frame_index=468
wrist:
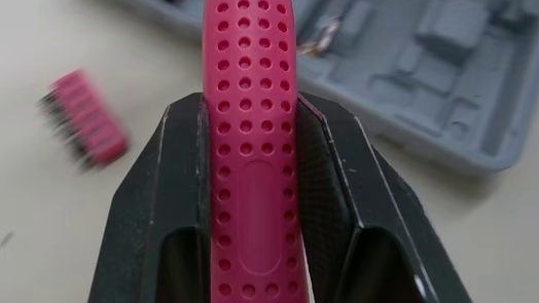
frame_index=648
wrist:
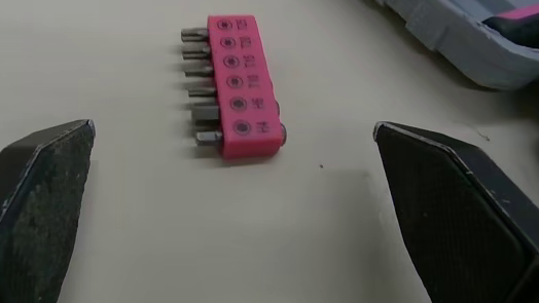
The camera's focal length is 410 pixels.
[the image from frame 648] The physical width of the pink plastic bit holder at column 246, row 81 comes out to 1 inch.
